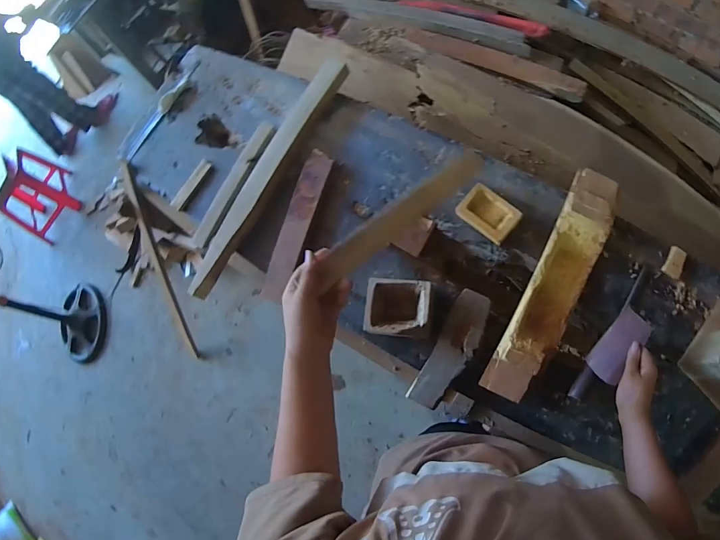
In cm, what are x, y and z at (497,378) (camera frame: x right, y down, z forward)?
(20.6, 17.0, 59.2)

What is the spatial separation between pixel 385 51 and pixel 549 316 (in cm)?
96.0

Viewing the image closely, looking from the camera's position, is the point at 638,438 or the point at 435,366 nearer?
the point at 638,438

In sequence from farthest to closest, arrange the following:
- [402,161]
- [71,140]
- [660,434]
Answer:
[71,140], [402,161], [660,434]

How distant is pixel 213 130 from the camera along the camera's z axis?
2.987ft

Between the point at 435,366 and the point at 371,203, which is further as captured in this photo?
the point at 371,203

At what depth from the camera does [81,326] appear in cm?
167.0

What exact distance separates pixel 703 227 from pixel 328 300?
103.4 cm

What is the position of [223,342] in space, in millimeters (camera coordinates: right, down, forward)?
(-519, 280, 1493)

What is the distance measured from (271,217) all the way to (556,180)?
74.1 cm

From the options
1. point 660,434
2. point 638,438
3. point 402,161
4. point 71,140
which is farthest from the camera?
point 71,140

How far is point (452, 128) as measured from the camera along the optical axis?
105.4cm

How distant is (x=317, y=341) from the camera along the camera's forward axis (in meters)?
0.464

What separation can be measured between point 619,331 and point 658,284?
15.9 centimetres

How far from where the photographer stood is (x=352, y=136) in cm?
78.5

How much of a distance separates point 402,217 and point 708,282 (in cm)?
57.3

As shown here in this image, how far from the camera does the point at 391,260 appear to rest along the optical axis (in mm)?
706

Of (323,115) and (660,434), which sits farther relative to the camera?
(323,115)

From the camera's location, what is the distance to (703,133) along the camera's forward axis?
94.3 centimetres

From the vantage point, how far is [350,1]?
1179mm

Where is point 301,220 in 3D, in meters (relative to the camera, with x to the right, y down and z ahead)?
(-0.108, -0.090, 0.750)

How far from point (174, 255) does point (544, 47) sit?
161.4 cm

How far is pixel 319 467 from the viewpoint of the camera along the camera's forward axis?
15.94 inches
